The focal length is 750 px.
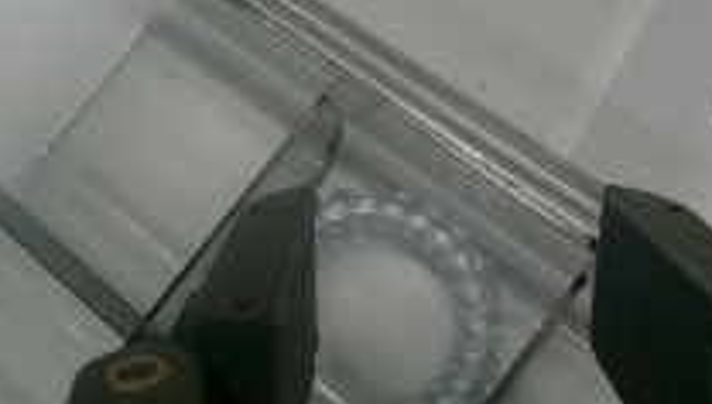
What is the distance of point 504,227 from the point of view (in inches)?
6.07

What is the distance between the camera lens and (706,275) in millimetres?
76

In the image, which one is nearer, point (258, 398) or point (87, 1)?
point (258, 398)

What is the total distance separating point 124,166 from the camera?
0.575ft

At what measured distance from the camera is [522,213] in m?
0.152

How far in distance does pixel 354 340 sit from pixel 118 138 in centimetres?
7.4

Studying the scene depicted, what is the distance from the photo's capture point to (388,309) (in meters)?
0.155

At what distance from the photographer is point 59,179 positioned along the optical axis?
0.177 meters

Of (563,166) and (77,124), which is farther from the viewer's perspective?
(77,124)

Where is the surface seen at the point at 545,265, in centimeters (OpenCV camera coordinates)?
(3.9, 1.3, 15.1)

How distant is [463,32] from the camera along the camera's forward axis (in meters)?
0.167

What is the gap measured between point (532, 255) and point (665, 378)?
7.0 cm

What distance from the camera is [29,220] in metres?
0.168

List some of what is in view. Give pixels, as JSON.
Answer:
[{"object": "clear divided box", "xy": [56, 148]}, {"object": "bead bracelet", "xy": [409, 320]}]

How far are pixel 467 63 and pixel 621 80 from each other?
0.109ft

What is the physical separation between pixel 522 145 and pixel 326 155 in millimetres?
42

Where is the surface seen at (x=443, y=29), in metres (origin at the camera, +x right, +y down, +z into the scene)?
(0.020, -0.039, 0.168)

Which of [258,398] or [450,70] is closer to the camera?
[258,398]
